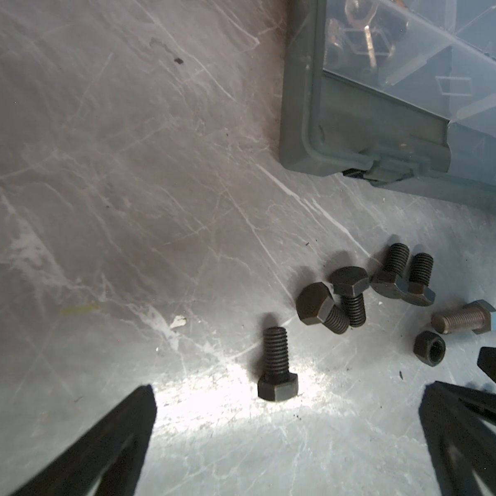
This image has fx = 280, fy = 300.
<question>Would it be wrong to say the black nut at x=430, y=345 is in the right half of the picture?</question>
<answer>no</answer>
<question>With a barrier placed midway between the silver bolt at x=477, y=317 and the black bolt at x=278, y=385, which side of it in the image, left or right, would the arm reach to grab the black bolt at x=278, y=385?</question>
<answer>left</answer>
<question>If the black bolt at x=278, y=385 and the silver bolt at x=477, y=317 were slid sideways until both sat on one line of sight from the camera, which would be hidden behind the other, the silver bolt at x=477, y=317 or the black bolt at x=278, y=385?</question>
<answer>the silver bolt</answer>
